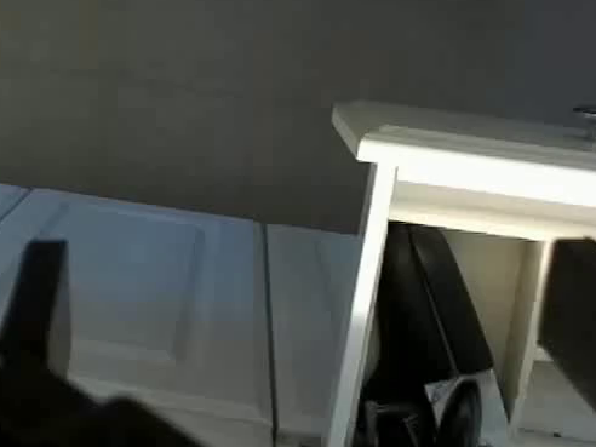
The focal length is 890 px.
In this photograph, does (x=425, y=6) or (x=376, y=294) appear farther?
(x=425, y=6)

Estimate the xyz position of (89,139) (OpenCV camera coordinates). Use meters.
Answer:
(-0.333, -0.133, 1.384)

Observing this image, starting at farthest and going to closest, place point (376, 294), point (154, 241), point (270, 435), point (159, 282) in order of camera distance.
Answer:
point (154, 241)
point (159, 282)
point (270, 435)
point (376, 294)

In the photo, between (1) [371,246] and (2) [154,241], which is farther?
(2) [154,241]

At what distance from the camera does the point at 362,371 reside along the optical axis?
60.0 cm

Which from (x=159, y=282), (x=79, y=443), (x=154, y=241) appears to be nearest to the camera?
(x=79, y=443)

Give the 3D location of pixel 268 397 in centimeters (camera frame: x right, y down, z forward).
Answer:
(-2.6, 14.2, 74.3)

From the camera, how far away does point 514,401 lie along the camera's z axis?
24.69 inches

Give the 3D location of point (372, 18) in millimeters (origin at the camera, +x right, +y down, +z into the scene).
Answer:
(110, -311, 1368)

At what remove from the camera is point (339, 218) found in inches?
56.43

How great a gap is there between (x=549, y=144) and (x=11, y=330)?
479 millimetres

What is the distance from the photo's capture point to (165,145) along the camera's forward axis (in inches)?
54.84

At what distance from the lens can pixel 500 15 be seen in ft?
4.537

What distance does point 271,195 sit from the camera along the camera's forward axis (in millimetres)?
1420

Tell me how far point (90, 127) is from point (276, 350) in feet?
2.215

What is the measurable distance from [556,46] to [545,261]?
870 millimetres

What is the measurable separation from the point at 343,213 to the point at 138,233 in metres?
0.392

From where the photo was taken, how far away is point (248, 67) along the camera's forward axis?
1370 mm

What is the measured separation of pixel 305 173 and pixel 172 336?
0.622 metres

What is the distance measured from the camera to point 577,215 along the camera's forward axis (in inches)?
23.47

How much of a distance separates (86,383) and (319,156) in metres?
0.766

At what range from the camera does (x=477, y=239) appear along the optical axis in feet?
2.034

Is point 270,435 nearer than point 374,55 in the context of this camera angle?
Yes
